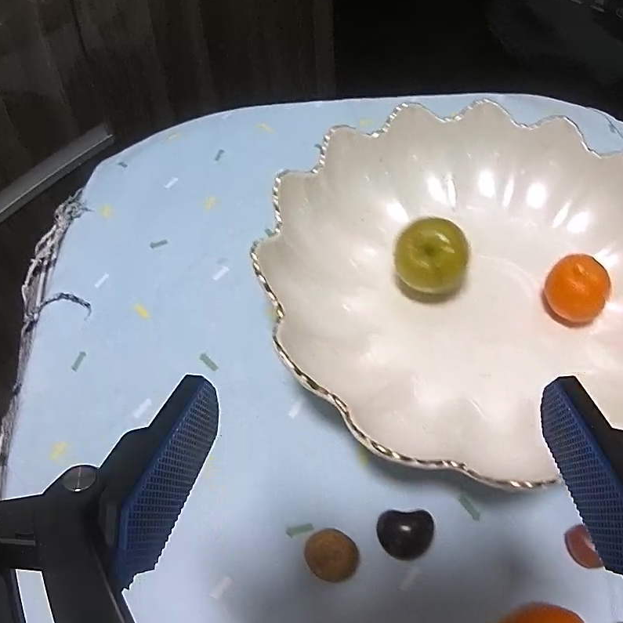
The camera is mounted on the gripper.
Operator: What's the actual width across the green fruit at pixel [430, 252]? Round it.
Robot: About 5 centimetres.
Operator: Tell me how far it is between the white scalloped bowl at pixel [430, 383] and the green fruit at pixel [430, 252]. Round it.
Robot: About 8 centimetres.
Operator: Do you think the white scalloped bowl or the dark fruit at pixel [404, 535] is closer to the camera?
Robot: The dark fruit.
